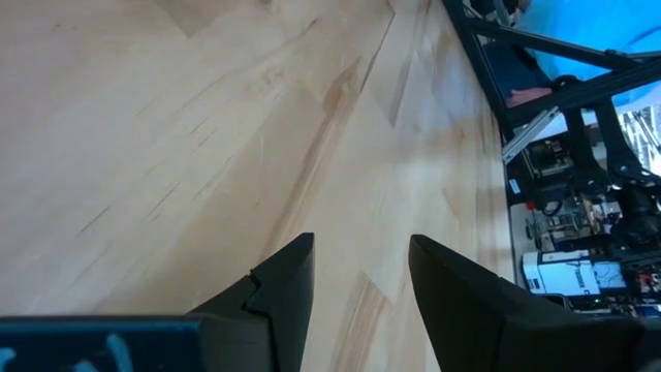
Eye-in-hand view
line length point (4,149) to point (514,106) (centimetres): 77.3
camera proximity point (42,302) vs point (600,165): point (42,302)
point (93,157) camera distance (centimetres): 9.5
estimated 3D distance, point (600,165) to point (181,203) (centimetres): 90.6
